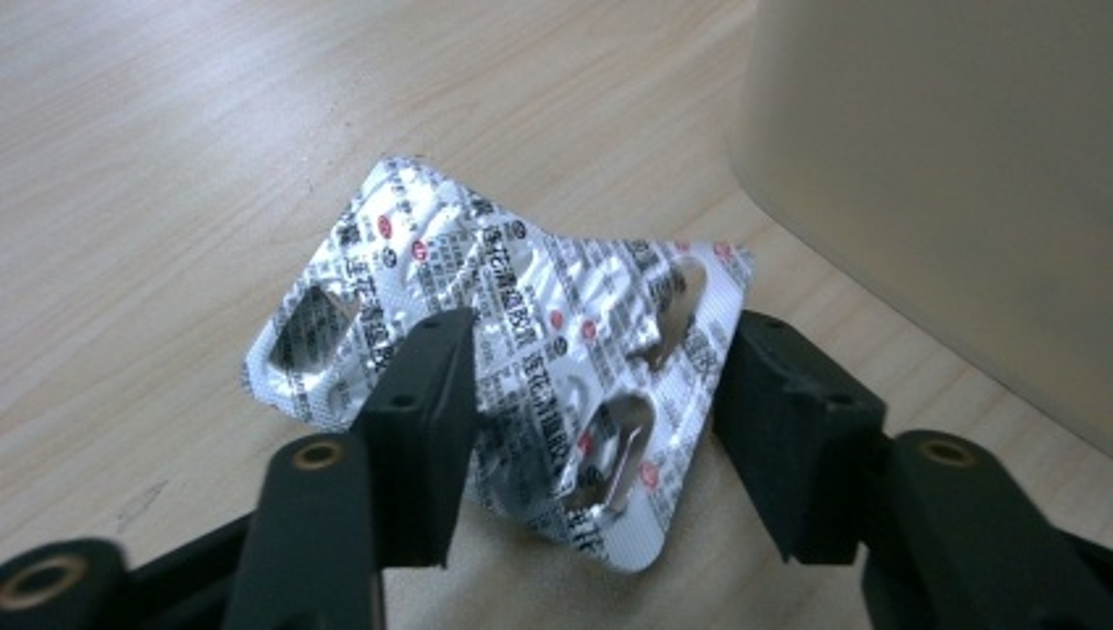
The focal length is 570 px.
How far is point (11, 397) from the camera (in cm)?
12.6
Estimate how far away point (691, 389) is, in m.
0.09
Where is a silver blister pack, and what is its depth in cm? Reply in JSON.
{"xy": [607, 316], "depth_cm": 8.8}
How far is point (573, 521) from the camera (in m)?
0.08
